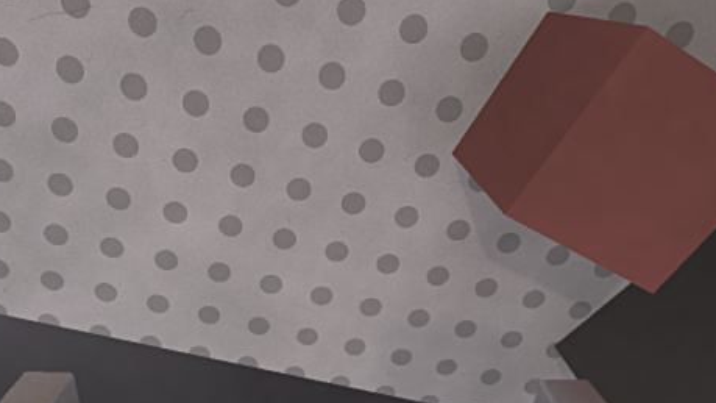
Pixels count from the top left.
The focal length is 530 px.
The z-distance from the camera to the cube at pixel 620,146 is 5.1in.
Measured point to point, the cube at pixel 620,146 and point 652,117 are 0.3in apart.
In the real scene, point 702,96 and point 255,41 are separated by 4.5in, point to point.
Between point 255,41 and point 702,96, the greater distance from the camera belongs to point 255,41.
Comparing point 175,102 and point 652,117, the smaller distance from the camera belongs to point 652,117.
